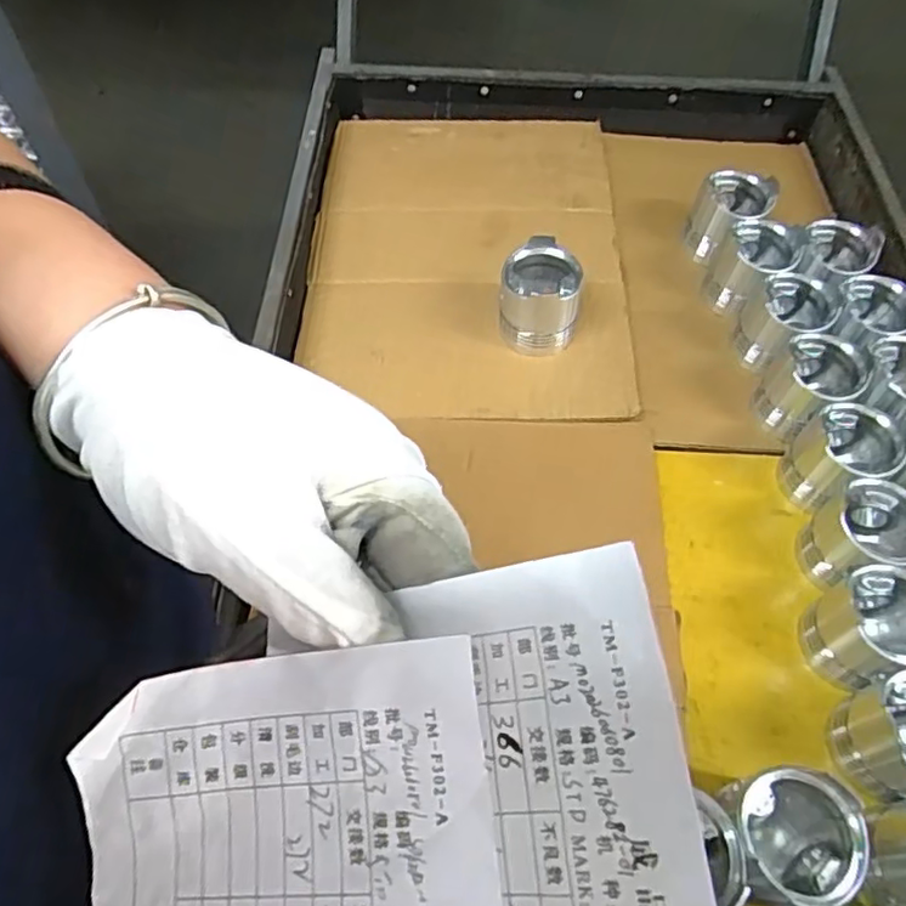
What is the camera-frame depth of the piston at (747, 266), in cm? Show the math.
Edge pixels: (705, 295), (796, 228)
True size across the line of sight ≈ 13.0 cm
Size in pixels = √((796 − 705)² + (295 − 228)²) = 113 px
Focal length ≈ 710 px
Distance = focal length × true size / size in pixels = 710 × 13.0 / 113 = 81.7 cm
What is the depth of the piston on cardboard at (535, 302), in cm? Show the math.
Edge pixels: (541, 235), (541, 354)
True size across the line of sight ≈ 12.8 cm
Size in pixels = 354 − 235 = 119 px
Distance = focal length × true size / size in pixels = 710 × 12.8 / 119 = 76.4 cm
